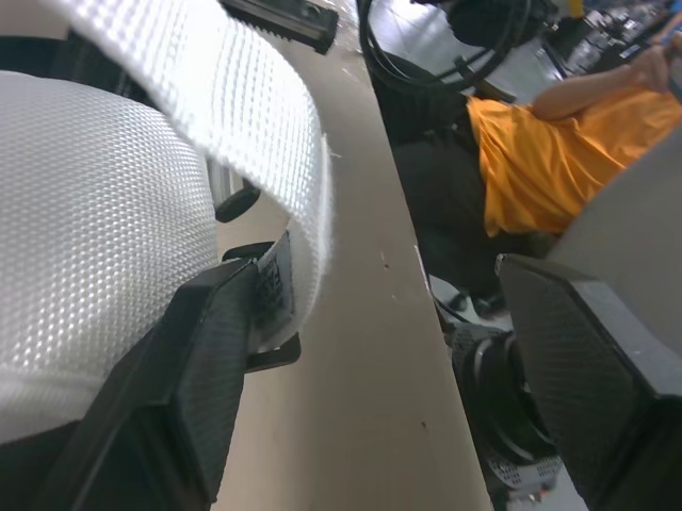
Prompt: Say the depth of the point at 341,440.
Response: 14.5 cm.

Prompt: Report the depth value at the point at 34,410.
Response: 6.9 cm.

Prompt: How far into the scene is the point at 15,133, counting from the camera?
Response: 8.1 cm.

